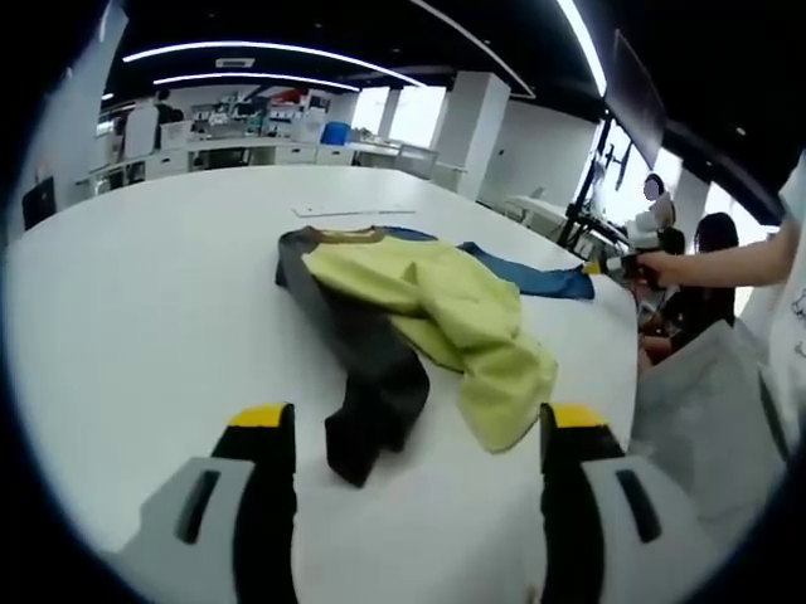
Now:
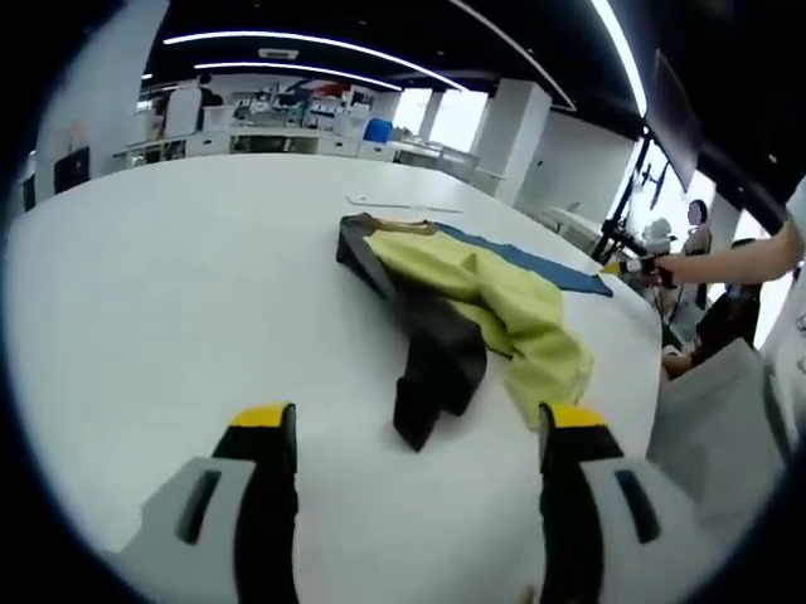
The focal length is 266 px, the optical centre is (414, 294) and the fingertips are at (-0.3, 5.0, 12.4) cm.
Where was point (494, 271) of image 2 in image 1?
[438, 280]
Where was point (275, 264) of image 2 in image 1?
[218, 292]
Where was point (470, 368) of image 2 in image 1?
[403, 399]
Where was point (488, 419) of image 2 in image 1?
[437, 446]
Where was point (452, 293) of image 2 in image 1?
[395, 309]
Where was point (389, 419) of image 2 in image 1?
[325, 458]
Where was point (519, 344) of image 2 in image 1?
[469, 359]
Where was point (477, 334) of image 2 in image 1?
[414, 361]
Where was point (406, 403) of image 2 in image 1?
[338, 443]
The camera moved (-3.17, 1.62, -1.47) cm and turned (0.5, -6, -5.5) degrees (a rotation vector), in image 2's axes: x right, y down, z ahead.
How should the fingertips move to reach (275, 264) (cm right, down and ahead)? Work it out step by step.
Match in image 1: (218, 292)
Lens distortion: too large to triangulate
Estimated depth ≈ 25.6 cm
Right of the camera ≈ -14.9 cm
Down from the camera ≈ -3.2 cm
Offset = (right, down, depth) − fingertips = (-14.9, -3.2, 25.6) − (-0.3, 5.0, 12.4) = (-14.6, -8.2, 13.2) cm
Is that point where the fingertips would close? no
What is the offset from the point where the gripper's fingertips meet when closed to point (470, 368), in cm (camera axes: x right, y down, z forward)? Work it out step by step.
Match in image 1: (403, 399)
Lens distortion: small
Corrected for the turn = (403, 399) rotated by (-0.5, 6, 5.5) degrees = (421, 401)
Parallax in x = 421 − 470 = -49 px
Pixels from centre = 421 − 414 = 7 px
Depth = (focal length × move right − pixels from centre × move ahead) / parallax = (266 × (-3.17) − 7 × (-1.47)) / (-49) = (-843.22 − (-10.29)) / (-49) = -832.93 / (-49) = 17.0 cm
Right of the camera ≈ 3.7 cm
Down from the camera ≈ 4.9 cm
Offset = (right, down, depth) − fingertips = (3.7, 4.9, 17.0) − (-0.3, 5.0, 12.4) = (4.0, -0.1, 4.6) cm
Is that point where the fingertips would close? no
